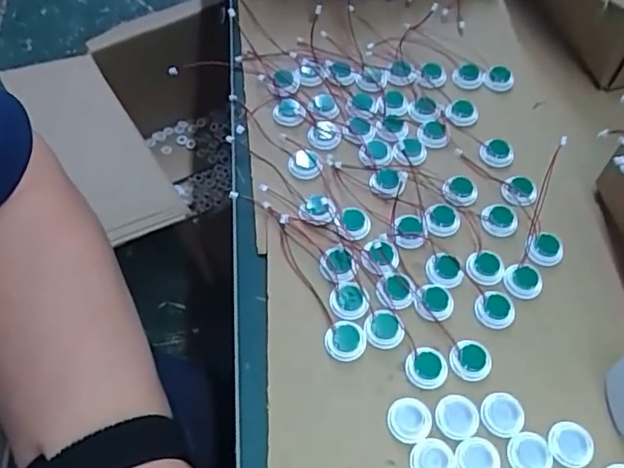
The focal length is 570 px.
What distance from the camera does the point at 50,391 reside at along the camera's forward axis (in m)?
0.266

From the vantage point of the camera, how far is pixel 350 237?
0.352 metres

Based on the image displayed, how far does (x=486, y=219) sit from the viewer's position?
0.361 metres

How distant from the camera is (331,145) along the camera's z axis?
1.293ft

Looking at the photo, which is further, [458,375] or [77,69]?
[77,69]

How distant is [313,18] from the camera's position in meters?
0.458

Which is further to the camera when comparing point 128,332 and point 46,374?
point 128,332

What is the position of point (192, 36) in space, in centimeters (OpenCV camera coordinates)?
(-24.6, -40.9, 119.5)

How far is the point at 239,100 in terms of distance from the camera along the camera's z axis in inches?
16.37

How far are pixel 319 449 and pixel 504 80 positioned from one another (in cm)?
29.8

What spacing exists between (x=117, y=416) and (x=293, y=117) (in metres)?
0.231

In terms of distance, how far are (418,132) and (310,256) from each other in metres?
0.126

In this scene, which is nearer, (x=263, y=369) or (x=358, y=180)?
(x=263, y=369)

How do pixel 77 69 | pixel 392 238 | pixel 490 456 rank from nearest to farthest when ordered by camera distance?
1. pixel 490 456
2. pixel 392 238
3. pixel 77 69

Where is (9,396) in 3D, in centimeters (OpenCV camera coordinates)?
(-14.0, 7.5, 27.0)

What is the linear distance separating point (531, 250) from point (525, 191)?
4.8cm

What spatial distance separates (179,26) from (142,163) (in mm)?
420

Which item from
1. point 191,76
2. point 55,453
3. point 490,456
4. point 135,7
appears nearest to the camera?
point 55,453

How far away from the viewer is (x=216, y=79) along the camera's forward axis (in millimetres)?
1207

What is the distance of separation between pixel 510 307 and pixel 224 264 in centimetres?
71.6

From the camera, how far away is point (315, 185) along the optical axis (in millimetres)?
379

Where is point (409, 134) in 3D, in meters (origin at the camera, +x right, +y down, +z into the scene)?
(0.068, -0.069, 0.399)

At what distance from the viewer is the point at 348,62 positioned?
420mm
